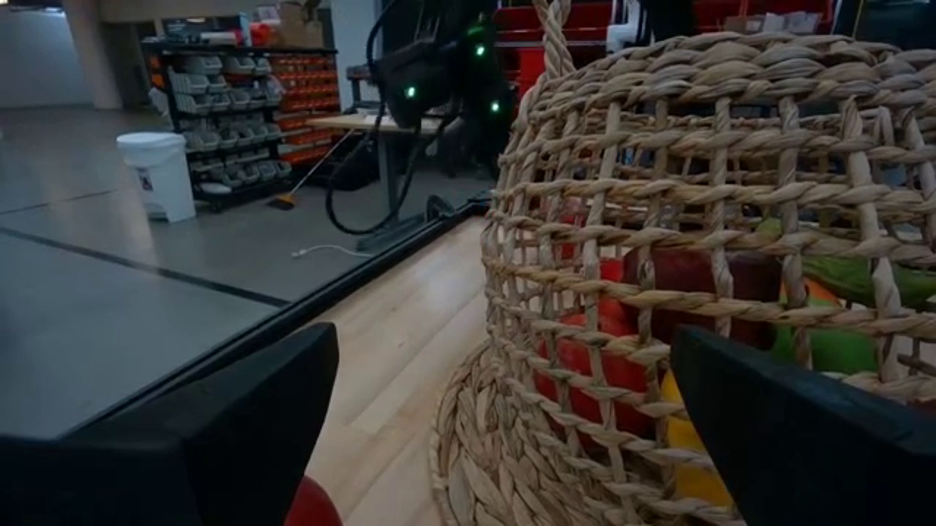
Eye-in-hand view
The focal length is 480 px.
**To tow the basket located at [654, 183] toward the nearer side edge of the picture, do you pull it left?**
no

**From the camera's view, which way would the red fruit located at [625, 377] have to be slid to move it away from the gripper, right or left?**
right

